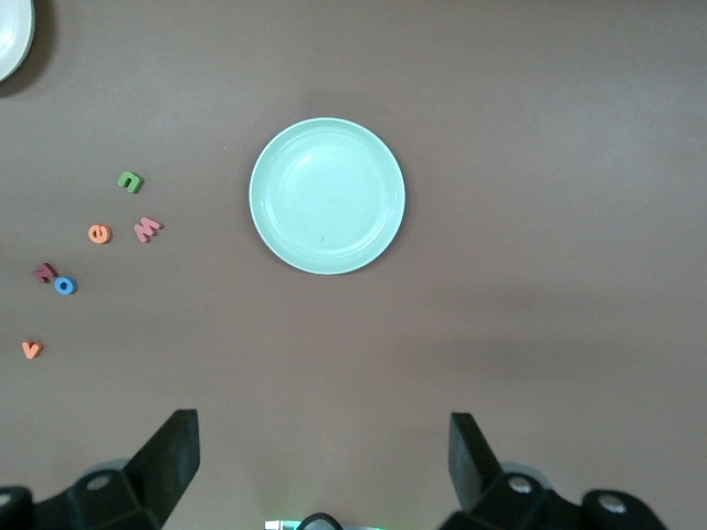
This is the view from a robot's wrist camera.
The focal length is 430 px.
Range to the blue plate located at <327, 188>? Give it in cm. 56.3 centimetres
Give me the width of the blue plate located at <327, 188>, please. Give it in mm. 198 millimetres
